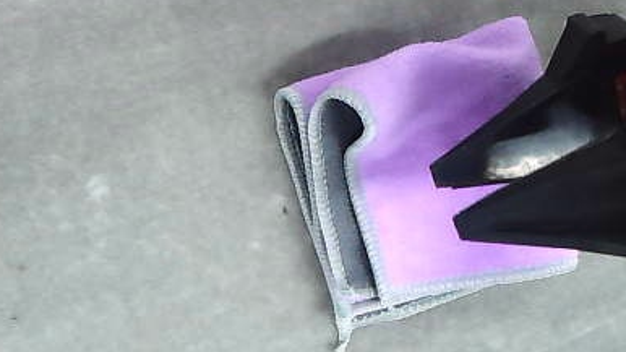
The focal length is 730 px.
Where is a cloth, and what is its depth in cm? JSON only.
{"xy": [364, 128], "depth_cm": 32.2}
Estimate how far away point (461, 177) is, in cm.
27.1
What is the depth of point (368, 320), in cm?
33.6
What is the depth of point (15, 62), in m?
0.298
